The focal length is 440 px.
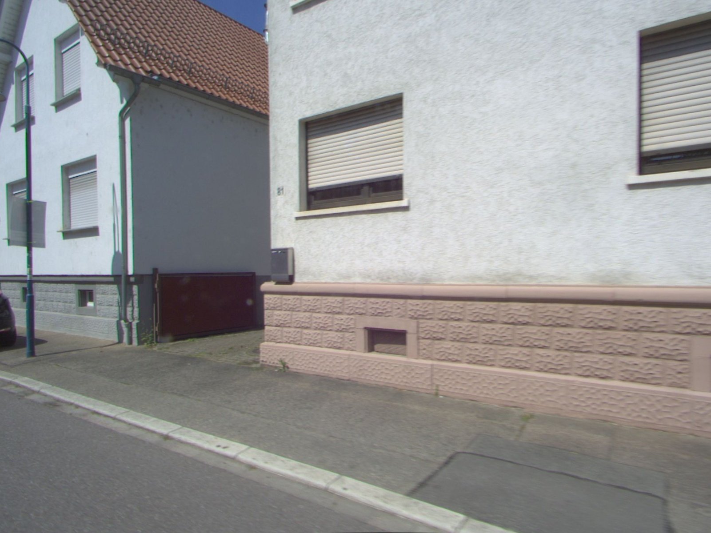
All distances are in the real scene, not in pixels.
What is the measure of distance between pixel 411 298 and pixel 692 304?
2787 millimetres

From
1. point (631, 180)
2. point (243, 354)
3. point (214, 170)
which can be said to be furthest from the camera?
point (214, 170)

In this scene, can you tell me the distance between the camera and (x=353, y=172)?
599 cm

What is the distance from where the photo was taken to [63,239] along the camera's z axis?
10858 millimetres

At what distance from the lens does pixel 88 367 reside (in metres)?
7.14

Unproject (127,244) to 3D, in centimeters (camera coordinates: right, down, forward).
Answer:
(-451, -41, 899)

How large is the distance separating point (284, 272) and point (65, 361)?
4337mm

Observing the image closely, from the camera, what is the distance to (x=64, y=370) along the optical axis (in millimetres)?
7022

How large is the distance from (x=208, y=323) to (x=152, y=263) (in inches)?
68.4

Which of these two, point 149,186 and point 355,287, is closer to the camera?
point 355,287

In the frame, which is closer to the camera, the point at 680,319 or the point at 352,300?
the point at 680,319

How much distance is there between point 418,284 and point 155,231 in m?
6.34

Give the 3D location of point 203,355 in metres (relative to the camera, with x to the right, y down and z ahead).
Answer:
(-2.66, 1.50, 7.86)

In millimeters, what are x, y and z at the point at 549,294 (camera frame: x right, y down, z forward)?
(1954, 273, 4278)

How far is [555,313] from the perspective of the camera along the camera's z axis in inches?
167

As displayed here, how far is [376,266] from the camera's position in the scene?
18.4ft

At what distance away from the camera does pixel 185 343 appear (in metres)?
9.13

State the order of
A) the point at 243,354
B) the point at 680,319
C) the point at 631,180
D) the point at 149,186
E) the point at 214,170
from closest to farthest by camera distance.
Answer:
the point at 680,319 → the point at 631,180 → the point at 243,354 → the point at 149,186 → the point at 214,170

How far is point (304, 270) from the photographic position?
6356mm

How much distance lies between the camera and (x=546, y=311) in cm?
429

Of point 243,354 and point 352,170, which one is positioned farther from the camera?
point 243,354

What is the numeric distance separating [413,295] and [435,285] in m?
0.29

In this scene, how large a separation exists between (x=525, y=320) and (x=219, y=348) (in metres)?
5.90
